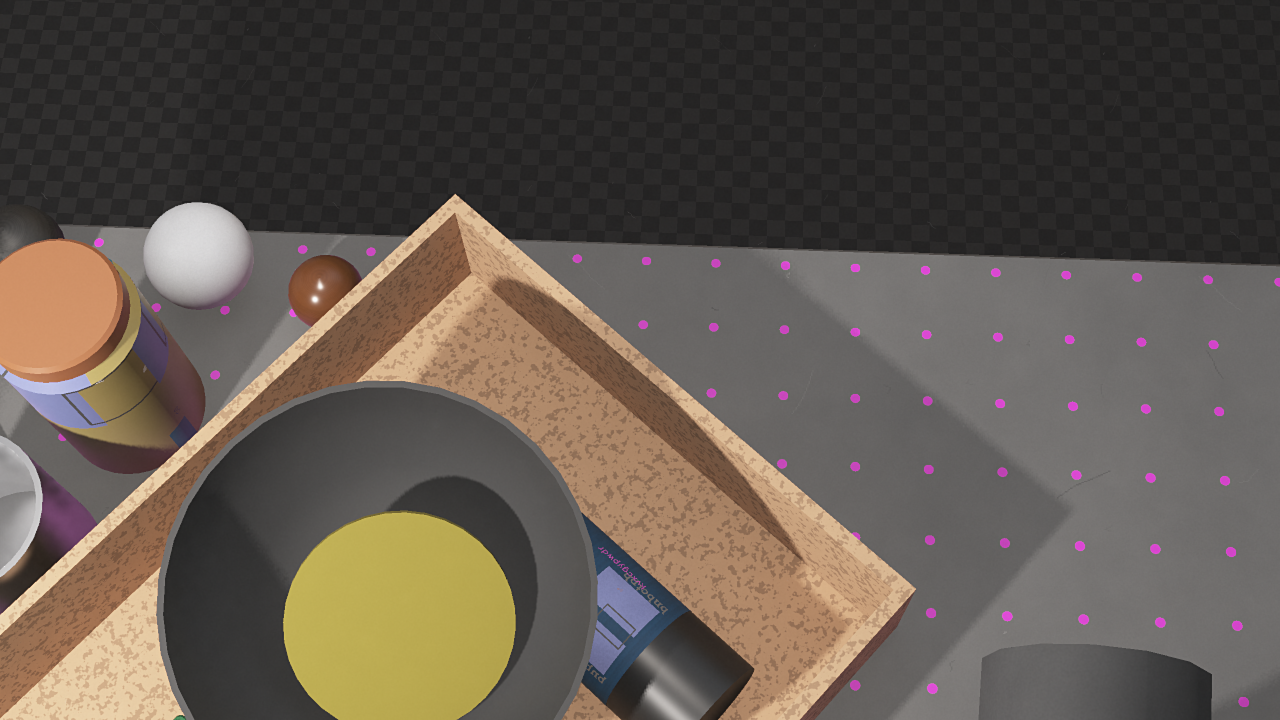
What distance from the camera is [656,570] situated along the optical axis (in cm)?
85.8

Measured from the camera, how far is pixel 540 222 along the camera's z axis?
184.2 centimetres

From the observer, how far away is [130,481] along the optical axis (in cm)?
88.5

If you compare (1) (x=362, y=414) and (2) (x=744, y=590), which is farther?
(2) (x=744, y=590)

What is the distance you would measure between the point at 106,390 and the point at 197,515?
80 mm

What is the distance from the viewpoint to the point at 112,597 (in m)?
0.845

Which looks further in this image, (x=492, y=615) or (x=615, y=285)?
(x=615, y=285)

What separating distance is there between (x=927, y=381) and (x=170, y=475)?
1.267ft

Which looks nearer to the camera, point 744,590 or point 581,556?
point 581,556

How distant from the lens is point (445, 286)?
2.978ft

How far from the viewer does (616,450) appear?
883 millimetres

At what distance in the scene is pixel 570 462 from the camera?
2.890ft

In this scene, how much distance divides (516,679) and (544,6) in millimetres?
1287

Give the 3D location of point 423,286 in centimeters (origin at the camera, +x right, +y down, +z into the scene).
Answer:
(-11.2, -3.8, 88.6)

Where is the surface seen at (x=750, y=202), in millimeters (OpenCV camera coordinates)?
(119, -170, 1845)

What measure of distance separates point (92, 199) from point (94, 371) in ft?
3.805

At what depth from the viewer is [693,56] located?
191.5cm

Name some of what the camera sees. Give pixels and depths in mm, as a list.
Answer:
- ball [198,256]: 874 mm
